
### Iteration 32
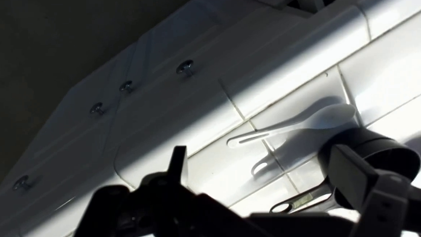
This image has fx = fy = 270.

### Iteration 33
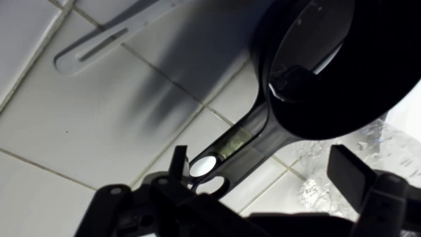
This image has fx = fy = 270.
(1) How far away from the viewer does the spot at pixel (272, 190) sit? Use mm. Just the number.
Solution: 265
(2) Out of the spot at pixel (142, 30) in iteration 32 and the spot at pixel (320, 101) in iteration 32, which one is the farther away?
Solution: spot at pixel (142, 30) in iteration 32
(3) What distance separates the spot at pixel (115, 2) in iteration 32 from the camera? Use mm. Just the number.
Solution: 1061
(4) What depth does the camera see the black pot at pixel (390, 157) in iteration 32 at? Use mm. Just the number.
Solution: 307
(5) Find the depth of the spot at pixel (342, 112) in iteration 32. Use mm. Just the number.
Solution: 313
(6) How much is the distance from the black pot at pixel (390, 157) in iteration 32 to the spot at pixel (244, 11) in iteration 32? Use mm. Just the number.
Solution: 343
